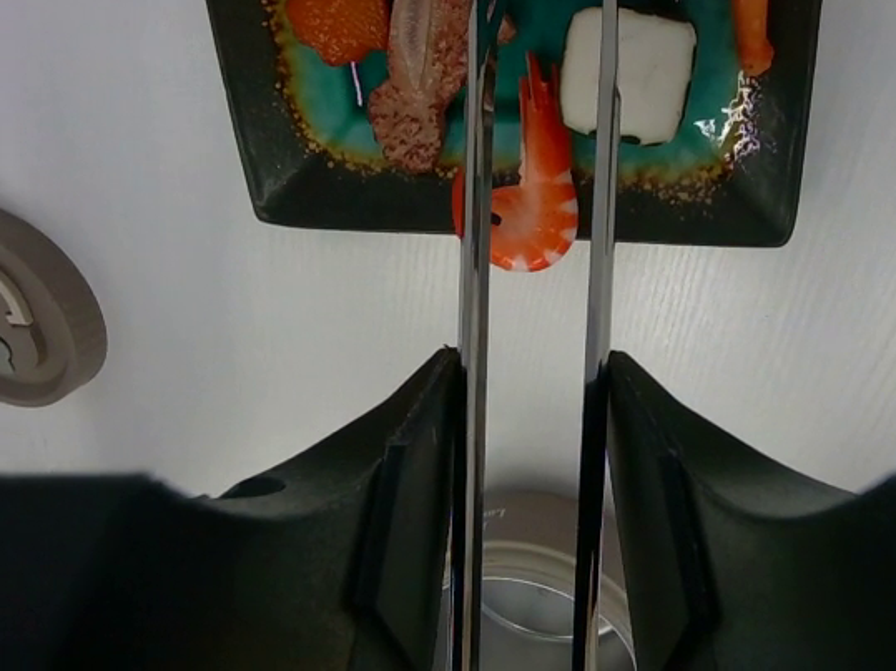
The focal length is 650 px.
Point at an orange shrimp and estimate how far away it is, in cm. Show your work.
Location: (536, 206)
Edge pixels: (532, 271), (541, 72)
Span in the image = √((541 − 532)² + (271 − 72)²) = 199 px
Actual span ≈ 6.9 cm
Depth = focal length × actual span / span in the image = 650 × 6.9 / 199 = 22.5 cm
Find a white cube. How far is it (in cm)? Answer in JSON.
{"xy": [629, 73], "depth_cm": 20.2}
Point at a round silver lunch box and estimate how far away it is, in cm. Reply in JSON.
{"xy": [529, 605], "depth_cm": 35.5}
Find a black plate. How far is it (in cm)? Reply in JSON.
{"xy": [798, 123], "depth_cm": 20.7}
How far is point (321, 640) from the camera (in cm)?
6.2
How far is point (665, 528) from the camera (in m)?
0.08
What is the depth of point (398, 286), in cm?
29.6
